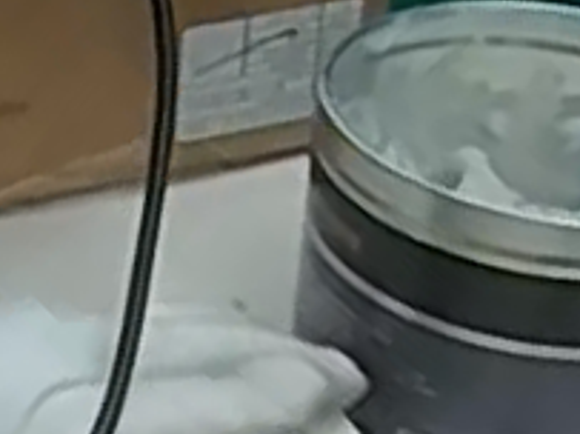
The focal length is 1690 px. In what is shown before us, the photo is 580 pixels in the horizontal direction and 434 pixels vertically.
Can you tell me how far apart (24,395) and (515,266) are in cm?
14.1

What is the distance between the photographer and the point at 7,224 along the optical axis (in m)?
0.589

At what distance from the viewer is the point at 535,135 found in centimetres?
56.4

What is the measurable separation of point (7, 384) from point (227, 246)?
0.184 meters

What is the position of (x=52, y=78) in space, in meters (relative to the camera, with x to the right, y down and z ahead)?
(-0.081, -0.048, 0.577)

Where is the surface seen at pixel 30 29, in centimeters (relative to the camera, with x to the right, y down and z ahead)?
(-8.6, -6.2, 55.7)

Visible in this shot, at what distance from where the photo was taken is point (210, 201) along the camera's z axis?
0.598 m

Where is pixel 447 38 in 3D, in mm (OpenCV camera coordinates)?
(48, -55, 525)

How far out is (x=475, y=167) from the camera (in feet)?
1.841

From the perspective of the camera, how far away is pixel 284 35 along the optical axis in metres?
0.607

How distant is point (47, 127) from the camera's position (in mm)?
585

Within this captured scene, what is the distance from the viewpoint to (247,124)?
623mm

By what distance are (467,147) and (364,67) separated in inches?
2.18

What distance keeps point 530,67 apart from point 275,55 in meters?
0.098

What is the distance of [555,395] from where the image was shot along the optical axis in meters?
0.473

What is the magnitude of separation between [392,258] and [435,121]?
102 millimetres

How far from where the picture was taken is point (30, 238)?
590 millimetres
